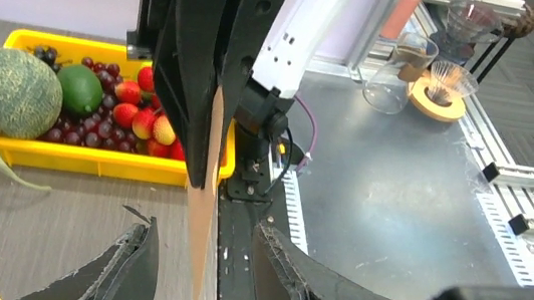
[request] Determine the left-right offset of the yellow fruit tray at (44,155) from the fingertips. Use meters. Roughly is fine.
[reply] 0.22 meters left
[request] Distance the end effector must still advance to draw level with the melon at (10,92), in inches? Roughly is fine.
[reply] 12 inches
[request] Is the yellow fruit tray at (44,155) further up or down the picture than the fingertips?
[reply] up
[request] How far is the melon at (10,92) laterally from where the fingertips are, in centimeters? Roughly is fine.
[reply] 23 centimeters left
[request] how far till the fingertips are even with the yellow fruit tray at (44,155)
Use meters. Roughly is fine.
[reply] 0.29 meters
